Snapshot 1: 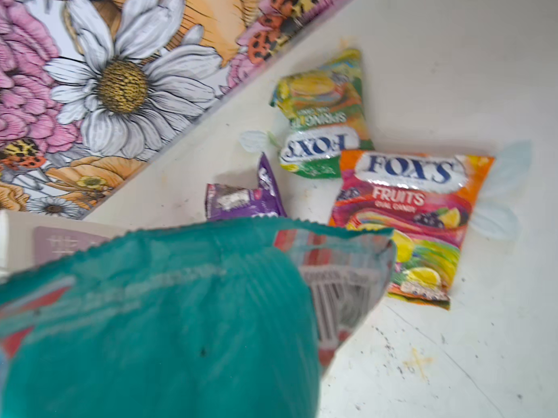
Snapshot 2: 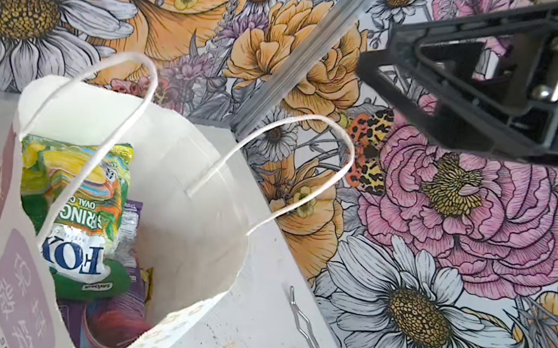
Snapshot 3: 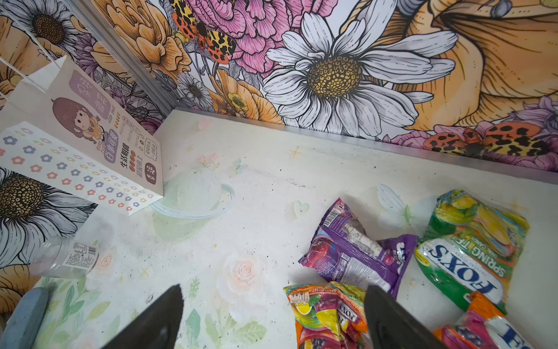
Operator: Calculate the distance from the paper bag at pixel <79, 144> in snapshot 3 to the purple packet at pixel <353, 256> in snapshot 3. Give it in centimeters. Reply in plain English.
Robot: Roughly 52.2 centimetres in a straight line.
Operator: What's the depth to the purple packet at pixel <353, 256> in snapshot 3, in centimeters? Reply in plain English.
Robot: 29.4 centimetres or so.
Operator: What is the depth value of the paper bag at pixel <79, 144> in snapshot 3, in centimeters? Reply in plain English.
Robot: Approximately 36.8 centimetres.
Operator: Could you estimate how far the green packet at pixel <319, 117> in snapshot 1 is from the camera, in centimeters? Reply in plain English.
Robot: 33.0 centimetres, roughly.
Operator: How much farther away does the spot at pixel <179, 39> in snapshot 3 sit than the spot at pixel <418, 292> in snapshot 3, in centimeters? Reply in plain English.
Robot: Just about 17.6 centimetres.
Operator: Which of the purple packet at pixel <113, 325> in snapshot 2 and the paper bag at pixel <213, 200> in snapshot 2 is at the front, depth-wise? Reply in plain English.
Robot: The purple packet is nearer.
